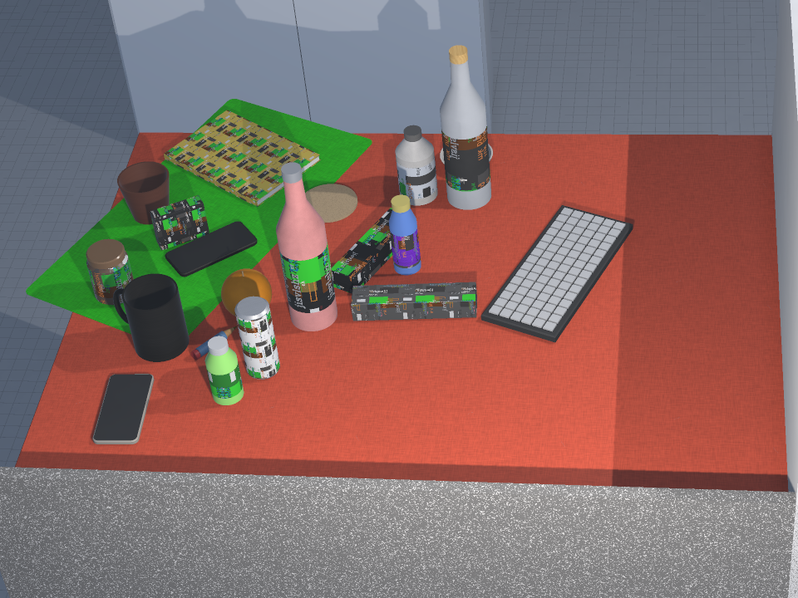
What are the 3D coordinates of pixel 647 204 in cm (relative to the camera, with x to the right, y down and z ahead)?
(41.9, -15.9, 310.0)

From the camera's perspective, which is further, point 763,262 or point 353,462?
point 763,262

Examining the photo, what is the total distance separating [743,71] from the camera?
451.8 cm

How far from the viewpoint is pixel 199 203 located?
10.150ft

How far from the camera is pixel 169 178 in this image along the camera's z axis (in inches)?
128.61

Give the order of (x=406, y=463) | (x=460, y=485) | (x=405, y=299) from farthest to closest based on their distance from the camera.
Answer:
(x=405, y=299)
(x=406, y=463)
(x=460, y=485)

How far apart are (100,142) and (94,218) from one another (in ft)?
0.97

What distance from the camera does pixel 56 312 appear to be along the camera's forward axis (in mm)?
4066

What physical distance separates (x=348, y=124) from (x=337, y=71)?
0.510ft

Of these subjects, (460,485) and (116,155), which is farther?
(116,155)

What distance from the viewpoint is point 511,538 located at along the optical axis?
2555mm

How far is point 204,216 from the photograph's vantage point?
10.210ft

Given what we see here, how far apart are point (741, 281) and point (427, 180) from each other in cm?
55.9

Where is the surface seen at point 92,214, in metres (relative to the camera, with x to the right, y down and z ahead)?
(-0.720, -0.198, 4.316)

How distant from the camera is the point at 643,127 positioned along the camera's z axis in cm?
438.3

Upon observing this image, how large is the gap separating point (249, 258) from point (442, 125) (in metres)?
0.39

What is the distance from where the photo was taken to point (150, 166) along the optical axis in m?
3.18
